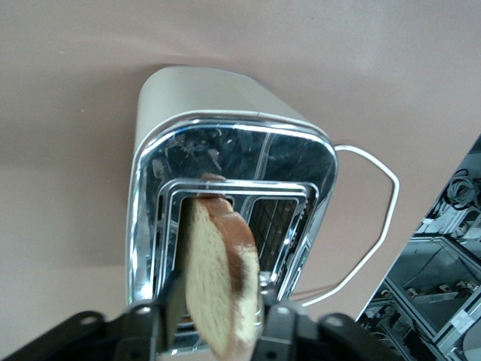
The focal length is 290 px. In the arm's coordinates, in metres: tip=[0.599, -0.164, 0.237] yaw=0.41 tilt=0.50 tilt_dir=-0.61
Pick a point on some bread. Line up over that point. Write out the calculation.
Bread: pixel (221, 267)
Going straight down, the gripper lands at: (223, 287)
Error right in the picture ≈ -0.001 m
Error up in the picture ≈ 0.018 m
Picture right, in the arm's axes = (cos(yaw), sin(yaw)) = (cos(0.41), sin(0.41)) = (0.917, 0.399)
Picture up, in the arm's axes = (-sin(yaw), cos(yaw)) = (-0.399, 0.917)
Move = error right × picture right + error up × picture up = -0.001 × (0.917, 0.399) + 0.018 × (-0.399, 0.917) = (-0.008, 0.016) m
Target = tip + move = (0.599, -0.164) + (-0.008, 0.016) = (0.591, -0.148) m
Distance to move = √((-0.008)² + 0.016²) = 0.018 m
Lined up before the move (within 0.02 m)? 0.018 < 0.02, so yes
